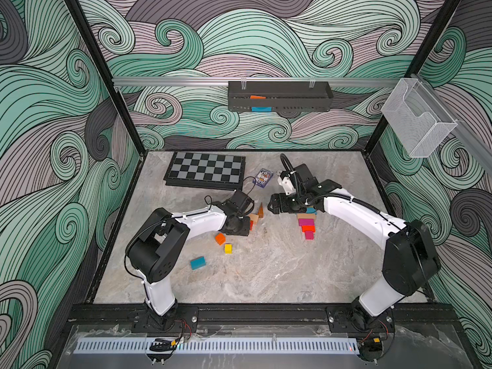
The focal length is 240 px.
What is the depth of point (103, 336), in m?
0.726
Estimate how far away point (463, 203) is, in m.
0.744
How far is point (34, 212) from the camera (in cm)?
63.5
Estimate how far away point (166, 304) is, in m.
0.625
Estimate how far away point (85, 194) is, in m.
0.842
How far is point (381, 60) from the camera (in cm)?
92.6
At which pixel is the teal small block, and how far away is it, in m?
(199, 262), 0.868 m
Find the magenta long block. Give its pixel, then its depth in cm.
(301, 222), 96.3 cm
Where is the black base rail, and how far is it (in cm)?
(133, 314), 76.2 cm
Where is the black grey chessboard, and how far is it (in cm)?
(187, 169), 110.2 cm
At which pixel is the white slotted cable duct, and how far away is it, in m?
(325, 345), 0.713 m
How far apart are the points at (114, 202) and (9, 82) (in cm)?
57.8
